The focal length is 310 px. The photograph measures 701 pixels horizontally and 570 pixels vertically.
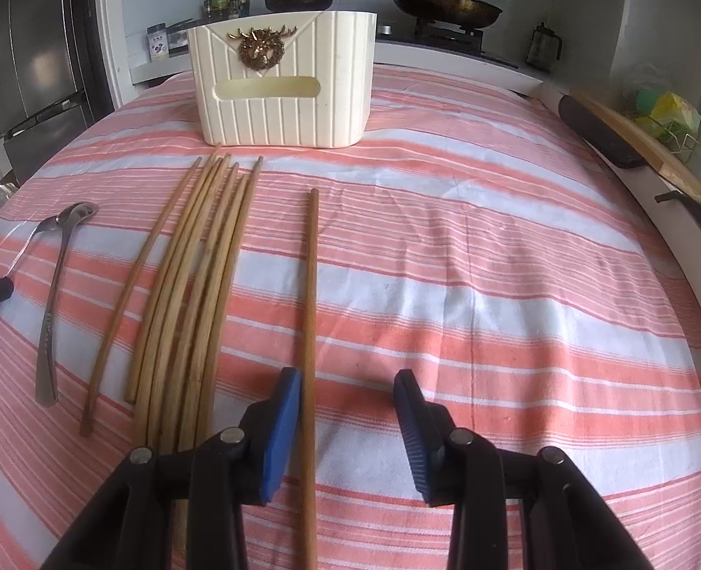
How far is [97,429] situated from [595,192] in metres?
0.456

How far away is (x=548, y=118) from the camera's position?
427 millimetres

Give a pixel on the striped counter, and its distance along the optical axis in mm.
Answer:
[505, 257], 178 mm

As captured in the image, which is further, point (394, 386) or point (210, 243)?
point (210, 243)

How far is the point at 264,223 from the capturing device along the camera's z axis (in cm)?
19.0

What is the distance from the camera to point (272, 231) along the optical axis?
0.605 ft

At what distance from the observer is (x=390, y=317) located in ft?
0.487

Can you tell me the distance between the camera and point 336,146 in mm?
255

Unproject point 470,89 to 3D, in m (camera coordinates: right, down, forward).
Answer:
(0.224, -0.366, 0.470)

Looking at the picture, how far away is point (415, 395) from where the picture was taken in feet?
0.319

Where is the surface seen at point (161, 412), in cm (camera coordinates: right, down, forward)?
(-8.2, 5.5, 11.0)

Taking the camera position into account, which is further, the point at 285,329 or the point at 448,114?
the point at 448,114

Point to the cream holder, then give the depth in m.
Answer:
[283,81], 0.211 m

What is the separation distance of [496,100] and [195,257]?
1.778 ft

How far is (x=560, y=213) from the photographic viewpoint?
21.7 cm

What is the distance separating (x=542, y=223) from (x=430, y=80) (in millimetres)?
422

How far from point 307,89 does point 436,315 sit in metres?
0.200

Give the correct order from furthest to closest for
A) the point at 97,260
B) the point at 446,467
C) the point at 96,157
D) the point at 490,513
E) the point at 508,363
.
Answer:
1. the point at 96,157
2. the point at 97,260
3. the point at 508,363
4. the point at 446,467
5. the point at 490,513

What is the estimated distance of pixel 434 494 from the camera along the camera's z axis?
0.200ft
